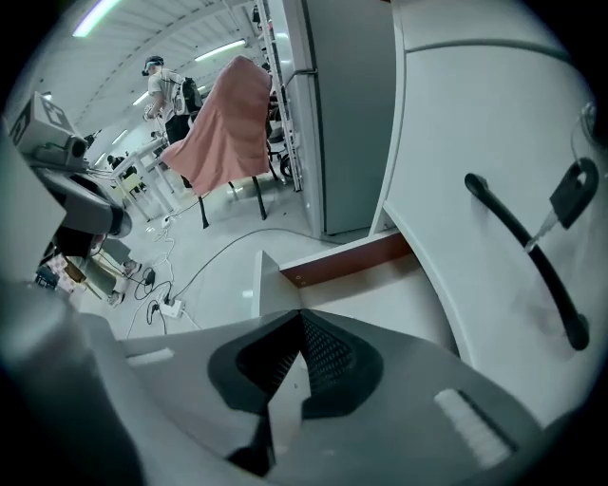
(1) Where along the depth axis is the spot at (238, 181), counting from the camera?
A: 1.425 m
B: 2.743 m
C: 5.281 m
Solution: A
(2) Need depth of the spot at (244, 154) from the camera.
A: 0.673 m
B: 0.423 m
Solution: A
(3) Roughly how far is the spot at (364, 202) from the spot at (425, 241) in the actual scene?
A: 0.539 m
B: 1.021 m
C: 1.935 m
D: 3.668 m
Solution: A
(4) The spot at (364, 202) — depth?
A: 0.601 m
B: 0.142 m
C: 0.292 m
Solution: A
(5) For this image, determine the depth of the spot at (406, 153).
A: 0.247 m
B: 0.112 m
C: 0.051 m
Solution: B
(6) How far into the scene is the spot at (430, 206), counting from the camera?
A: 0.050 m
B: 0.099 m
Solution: B
